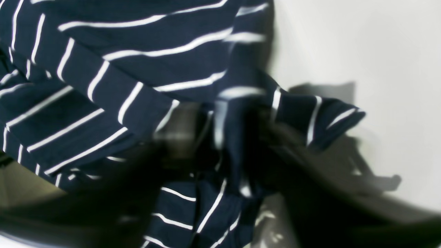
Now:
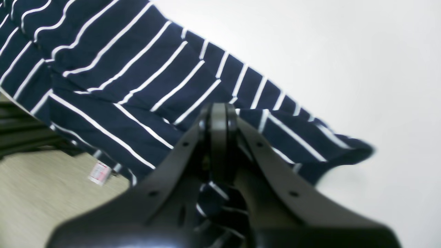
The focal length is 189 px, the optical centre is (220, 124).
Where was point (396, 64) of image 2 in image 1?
out of view
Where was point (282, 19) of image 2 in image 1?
out of view
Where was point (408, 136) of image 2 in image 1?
out of view
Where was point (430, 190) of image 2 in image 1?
out of view
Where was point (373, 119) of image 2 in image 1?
[424, 48]
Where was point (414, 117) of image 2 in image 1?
out of view
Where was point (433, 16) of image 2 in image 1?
out of view
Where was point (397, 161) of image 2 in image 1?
out of view
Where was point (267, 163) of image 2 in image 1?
on the gripper
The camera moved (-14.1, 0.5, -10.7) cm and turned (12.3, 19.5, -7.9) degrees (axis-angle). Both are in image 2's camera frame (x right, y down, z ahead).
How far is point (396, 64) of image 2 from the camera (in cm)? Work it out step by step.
In image 1: out of view, so can't triangulate
Depth by eye ≈ 29.5 cm
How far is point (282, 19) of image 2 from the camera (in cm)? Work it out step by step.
In image 1: out of view, so can't triangulate
Depth by eye ≈ 27.6 cm
